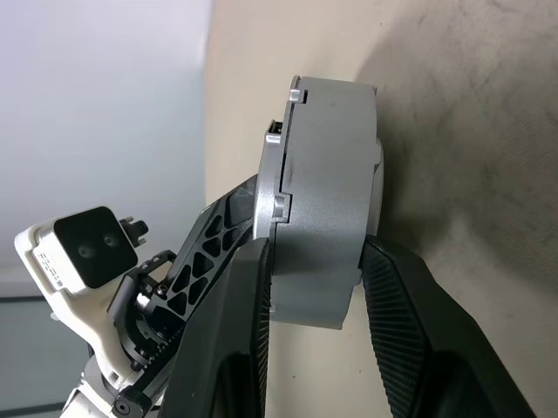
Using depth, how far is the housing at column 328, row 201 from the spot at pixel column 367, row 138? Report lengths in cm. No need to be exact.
2 cm
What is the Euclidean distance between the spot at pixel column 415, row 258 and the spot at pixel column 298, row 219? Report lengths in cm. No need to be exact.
3 cm
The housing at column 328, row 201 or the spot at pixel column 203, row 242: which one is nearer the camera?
The housing at column 328, row 201
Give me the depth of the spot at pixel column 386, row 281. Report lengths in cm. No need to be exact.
8 cm
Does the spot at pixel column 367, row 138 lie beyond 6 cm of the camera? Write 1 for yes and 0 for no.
1
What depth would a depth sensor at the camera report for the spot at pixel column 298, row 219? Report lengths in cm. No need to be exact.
9 cm
